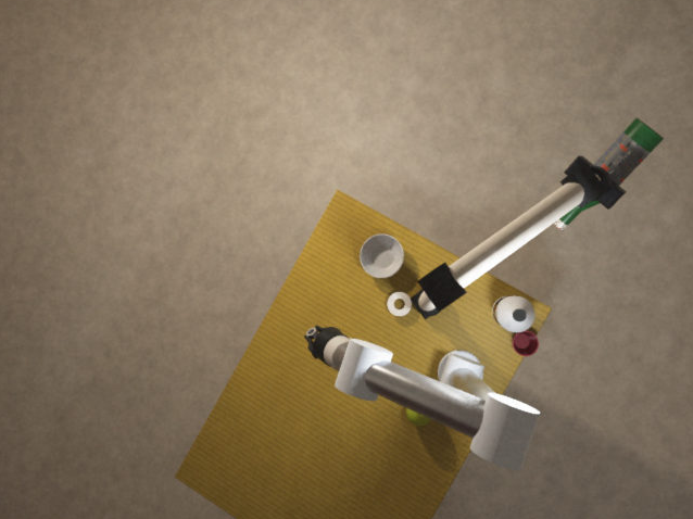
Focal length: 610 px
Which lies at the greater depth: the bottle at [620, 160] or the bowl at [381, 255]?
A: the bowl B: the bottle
A
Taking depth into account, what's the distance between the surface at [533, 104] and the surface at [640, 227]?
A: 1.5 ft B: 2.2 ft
B
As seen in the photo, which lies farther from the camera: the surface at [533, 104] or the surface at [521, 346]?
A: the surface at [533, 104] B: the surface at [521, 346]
A
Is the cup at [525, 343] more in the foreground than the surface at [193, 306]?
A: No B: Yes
B
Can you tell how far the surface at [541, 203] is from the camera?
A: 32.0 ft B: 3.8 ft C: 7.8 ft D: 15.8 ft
B
